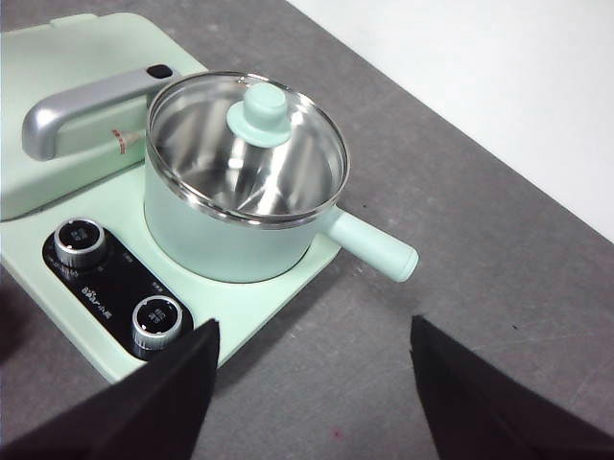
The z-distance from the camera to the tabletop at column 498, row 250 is 58.3 cm.
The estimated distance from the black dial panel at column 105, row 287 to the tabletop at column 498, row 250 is 48.0 cm.
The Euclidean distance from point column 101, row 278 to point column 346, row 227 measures 19.1 cm.
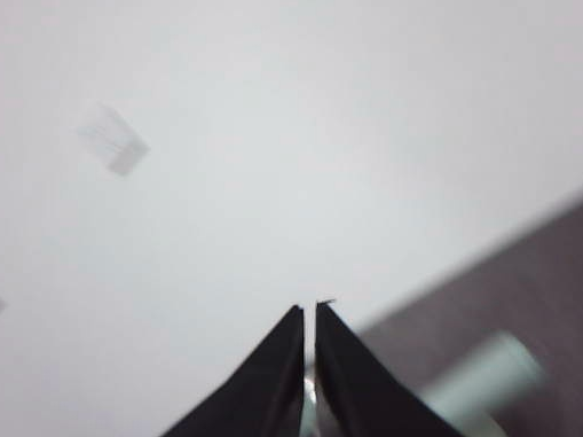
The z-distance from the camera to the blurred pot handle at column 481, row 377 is 32.6 cm.
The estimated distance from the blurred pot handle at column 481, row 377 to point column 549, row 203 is 46.6 cm.
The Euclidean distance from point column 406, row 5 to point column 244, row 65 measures 24.6 cm.
